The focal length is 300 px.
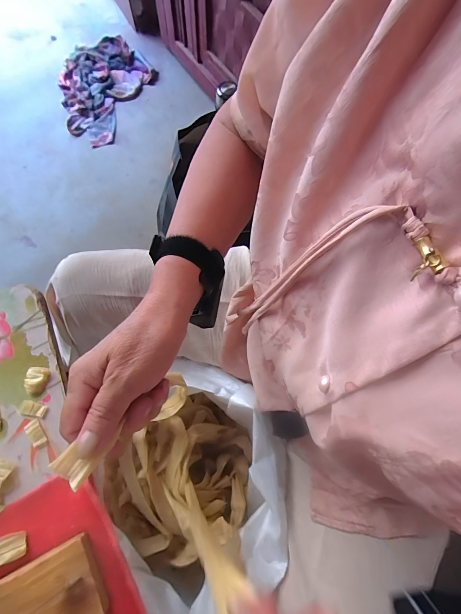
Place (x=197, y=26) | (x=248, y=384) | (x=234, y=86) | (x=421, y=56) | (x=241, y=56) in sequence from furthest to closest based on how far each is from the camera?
(x=197, y=26), (x=241, y=56), (x=234, y=86), (x=248, y=384), (x=421, y=56)

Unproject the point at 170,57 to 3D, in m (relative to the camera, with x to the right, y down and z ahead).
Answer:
(-0.239, -1.004, 1.197)

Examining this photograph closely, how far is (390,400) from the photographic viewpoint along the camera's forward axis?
0.537 ft

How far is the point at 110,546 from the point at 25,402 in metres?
0.157

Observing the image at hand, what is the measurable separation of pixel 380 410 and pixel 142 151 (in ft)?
3.781

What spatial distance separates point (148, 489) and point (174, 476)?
4.8cm

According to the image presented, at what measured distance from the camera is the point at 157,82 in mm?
1152

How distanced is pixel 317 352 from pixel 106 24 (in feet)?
5.405

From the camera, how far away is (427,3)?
12.5cm

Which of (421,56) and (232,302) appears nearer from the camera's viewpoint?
(421,56)

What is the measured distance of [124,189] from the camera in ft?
3.251

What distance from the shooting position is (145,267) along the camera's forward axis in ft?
1.337

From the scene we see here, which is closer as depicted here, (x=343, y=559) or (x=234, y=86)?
(x=343, y=559)

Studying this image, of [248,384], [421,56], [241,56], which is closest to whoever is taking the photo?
[421,56]

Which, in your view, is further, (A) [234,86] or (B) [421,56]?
(A) [234,86]

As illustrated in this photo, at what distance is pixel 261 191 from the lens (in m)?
0.215

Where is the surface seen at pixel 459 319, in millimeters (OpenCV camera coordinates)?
(103, 6, 134)

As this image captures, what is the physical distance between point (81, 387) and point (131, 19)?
1663 mm

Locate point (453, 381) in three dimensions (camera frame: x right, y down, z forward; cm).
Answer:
(10.5, 3.5, 14.1)

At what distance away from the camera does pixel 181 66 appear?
119.8 centimetres

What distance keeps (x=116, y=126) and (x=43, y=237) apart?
1.600 ft

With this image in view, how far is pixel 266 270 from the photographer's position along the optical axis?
23.9cm

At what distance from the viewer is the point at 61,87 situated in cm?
108.9
